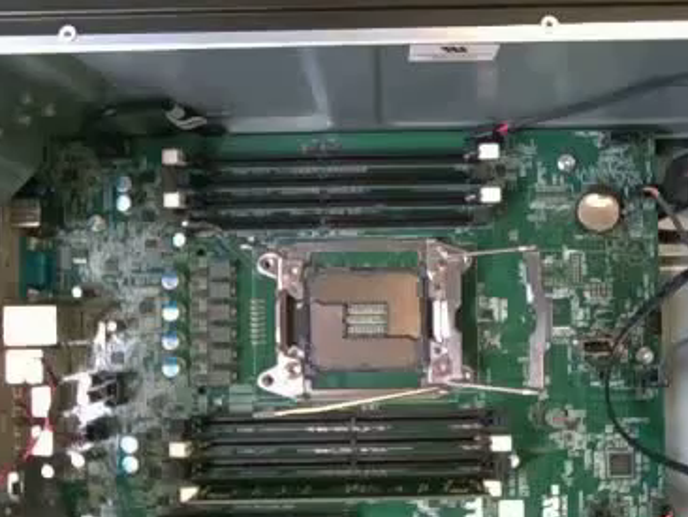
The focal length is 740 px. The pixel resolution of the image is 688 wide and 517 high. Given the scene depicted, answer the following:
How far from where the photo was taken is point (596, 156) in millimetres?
354

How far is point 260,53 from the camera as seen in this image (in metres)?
0.236

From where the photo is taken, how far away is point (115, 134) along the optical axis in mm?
359

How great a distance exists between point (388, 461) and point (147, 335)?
13.0 centimetres

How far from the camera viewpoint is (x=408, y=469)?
346 mm

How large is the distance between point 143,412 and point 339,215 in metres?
0.134

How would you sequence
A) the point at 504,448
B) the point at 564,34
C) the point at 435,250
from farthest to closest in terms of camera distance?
1. the point at 435,250
2. the point at 504,448
3. the point at 564,34

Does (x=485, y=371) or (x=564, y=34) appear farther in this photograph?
(x=485, y=371)

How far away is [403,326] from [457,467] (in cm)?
7.1

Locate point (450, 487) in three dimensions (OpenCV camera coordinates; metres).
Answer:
(0.049, 0.106, 0.337)

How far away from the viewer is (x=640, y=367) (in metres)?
0.345

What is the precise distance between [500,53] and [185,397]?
0.717ft

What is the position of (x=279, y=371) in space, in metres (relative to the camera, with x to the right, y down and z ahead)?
(-0.030, 0.054, 0.354)

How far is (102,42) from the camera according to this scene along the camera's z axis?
0.707ft

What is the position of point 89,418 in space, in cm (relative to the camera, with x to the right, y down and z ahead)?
(-12.1, 7.6, 35.6)

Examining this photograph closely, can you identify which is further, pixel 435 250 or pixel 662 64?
pixel 435 250

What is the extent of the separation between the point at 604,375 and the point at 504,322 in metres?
0.054

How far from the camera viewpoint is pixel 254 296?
14.13 inches

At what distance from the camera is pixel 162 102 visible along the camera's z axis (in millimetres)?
310

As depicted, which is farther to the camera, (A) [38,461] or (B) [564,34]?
(A) [38,461]

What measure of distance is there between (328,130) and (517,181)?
0.312 feet

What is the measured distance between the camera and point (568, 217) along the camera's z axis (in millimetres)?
353

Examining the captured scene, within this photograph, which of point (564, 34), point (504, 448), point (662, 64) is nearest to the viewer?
point (564, 34)
